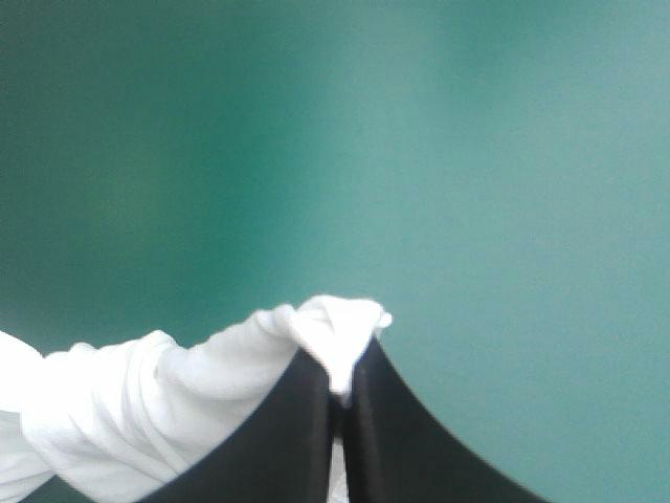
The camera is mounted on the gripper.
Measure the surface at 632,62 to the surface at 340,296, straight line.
Approx. 33.8 centimeters

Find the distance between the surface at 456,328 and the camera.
Approx. 37.4 centimeters

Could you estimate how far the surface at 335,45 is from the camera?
Approx. 51.7 centimeters

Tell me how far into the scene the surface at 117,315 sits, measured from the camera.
Approx. 40.4 centimeters

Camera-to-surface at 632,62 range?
Approx. 46.8 centimeters

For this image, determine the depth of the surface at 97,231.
Approx. 44.2 centimeters

